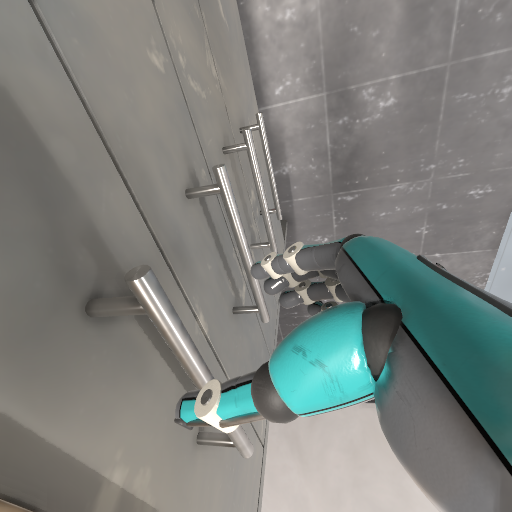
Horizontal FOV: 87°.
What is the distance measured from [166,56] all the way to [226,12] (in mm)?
319

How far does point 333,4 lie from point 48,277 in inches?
32.97

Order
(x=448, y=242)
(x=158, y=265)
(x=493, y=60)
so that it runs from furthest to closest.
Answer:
(x=448, y=242) → (x=493, y=60) → (x=158, y=265)

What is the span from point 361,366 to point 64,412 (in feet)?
0.440

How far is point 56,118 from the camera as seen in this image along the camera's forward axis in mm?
130

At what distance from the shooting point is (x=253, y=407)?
68 millimetres

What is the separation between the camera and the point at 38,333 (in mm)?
112

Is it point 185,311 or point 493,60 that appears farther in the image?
point 493,60

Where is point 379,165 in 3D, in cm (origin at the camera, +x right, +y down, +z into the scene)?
(38.3, -28.0, 83.0)

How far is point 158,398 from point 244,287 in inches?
8.90

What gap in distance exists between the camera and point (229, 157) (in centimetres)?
39.0

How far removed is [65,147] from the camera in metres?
0.133

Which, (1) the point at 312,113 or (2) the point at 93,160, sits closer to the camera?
(2) the point at 93,160

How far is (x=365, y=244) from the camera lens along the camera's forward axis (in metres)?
0.077

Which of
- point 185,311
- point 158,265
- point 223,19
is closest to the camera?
point 158,265

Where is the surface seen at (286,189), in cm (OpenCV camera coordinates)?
(10.5, -22.8, 91.9)

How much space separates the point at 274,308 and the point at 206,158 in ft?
1.258

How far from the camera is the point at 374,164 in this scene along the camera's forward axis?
2.725ft

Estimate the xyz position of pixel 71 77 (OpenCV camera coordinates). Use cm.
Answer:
(-9.8, -9.5, 14.2)

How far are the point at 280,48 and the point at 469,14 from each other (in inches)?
16.97

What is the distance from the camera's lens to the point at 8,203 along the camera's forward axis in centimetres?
10.6

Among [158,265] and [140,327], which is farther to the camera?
[158,265]

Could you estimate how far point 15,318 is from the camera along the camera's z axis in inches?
4.11
